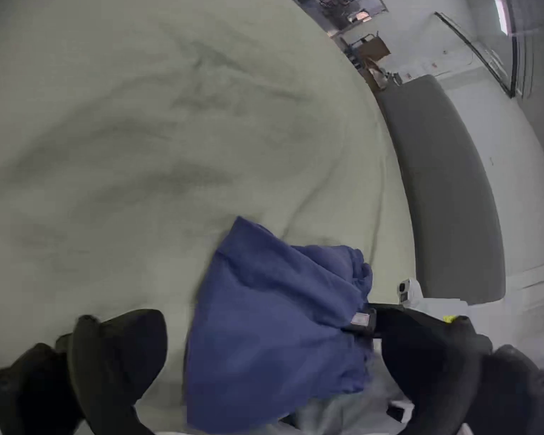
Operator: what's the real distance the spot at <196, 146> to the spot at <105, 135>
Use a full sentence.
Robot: The spot at <196, 146> and the spot at <105, 135> sit about 7.6 cm from each other.
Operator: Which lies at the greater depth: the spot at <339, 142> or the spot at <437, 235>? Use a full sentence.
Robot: Comparing the spot at <437, 235> and the spot at <339, 142>, the more distant object is the spot at <437, 235>.
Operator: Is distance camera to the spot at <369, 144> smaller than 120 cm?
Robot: Yes.
